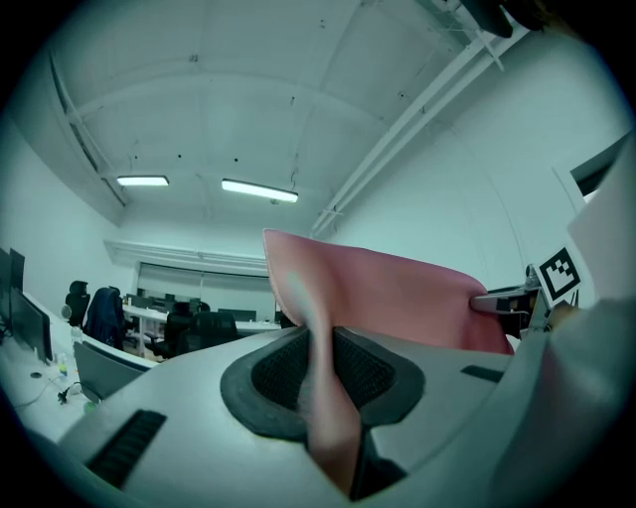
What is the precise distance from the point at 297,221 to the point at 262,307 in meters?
2.26

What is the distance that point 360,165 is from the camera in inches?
67.15

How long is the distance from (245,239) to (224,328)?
8.716ft

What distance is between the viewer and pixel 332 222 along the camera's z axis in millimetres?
3460

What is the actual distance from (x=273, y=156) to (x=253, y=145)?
363mm

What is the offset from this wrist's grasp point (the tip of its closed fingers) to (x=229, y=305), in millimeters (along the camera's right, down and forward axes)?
(-2015, 1107, 2854)

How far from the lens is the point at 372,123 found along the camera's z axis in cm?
158.6

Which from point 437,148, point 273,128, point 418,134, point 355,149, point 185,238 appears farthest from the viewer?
point 185,238

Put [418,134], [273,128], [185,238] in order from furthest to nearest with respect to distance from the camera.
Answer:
[185,238]
[273,128]
[418,134]

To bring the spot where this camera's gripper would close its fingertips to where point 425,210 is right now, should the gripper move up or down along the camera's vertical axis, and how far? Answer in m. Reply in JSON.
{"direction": "up", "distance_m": 0.500}

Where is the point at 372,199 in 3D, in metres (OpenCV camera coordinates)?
(0.844, -0.852, 2.231)

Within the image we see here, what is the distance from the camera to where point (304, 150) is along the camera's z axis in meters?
2.08

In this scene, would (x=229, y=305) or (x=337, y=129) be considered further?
(x=229, y=305)

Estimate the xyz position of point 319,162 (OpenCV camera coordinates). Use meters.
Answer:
(0.009, -1.548, 2.306)

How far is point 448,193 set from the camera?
109.5 centimetres

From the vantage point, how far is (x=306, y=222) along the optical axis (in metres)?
3.89

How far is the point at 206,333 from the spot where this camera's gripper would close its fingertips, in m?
1.20

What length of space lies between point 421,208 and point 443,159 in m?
0.58

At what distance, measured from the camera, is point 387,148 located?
65.95 inches

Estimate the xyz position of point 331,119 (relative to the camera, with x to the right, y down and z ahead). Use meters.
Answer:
(0.165, -1.779, 1.593)

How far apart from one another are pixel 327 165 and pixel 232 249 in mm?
2606

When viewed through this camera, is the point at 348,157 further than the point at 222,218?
No

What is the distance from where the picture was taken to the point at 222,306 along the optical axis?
2901mm

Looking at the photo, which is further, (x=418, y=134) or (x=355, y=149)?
(x=355, y=149)

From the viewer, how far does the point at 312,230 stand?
3464 millimetres

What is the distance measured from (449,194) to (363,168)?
105.6cm

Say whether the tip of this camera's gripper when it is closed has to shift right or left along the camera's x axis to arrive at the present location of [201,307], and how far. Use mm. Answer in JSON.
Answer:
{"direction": "left", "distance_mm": 1556}
